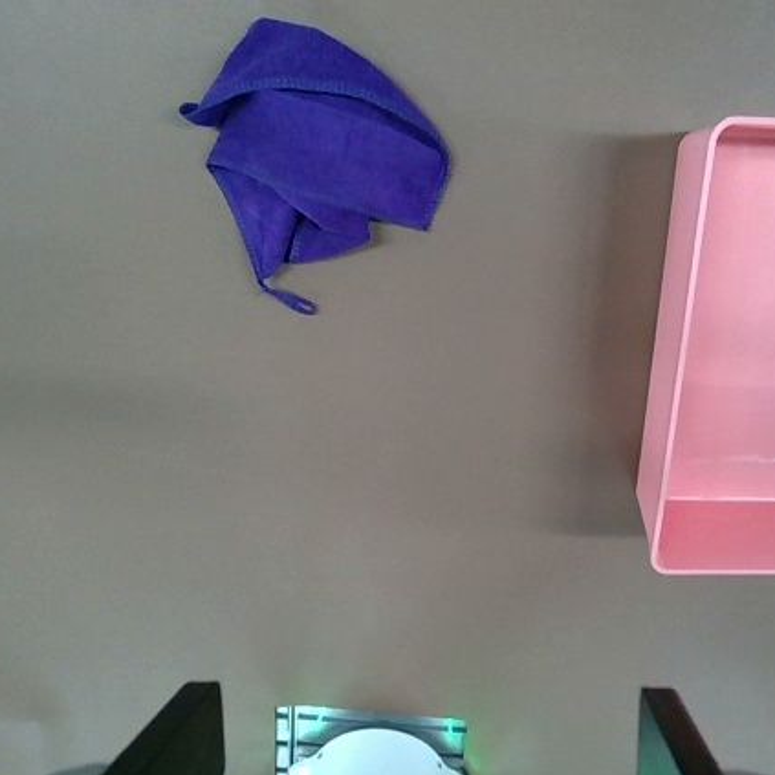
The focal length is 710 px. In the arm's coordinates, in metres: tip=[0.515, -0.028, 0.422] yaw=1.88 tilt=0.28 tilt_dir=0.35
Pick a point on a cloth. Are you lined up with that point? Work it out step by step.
Cloth: pixel (323, 151)
Spot straight below the gripper: (456, 307)
Offset right in the image ≈ -0.087 m
Offset up in the image ≈ 0.116 m
Image right, in the arm's axes = (cos(yaw), sin(yaw)) = (cos(1.88), sin(1.88)) = (-0.304, 0.953)
Image up, in the arm's axes = (-sin(yaw), cos(yaw)) = (-0.953, -0.304)
Move = offset right × image right + offset up × image up = -0.087 × (-0.304, 0.953) + 0.116 × (-0.953, -0.304) = (-0.084, -0.118) m
Target = tip + move = (0.515, -0.028) + (-0.084, -0.118) = (0.431, -0.146) m
Distance to move = √((-0.084)² + (-0.118)²) = 0.145 m
Lined up (within 0.02 m)? 0.145 ≥ 0.02, so no
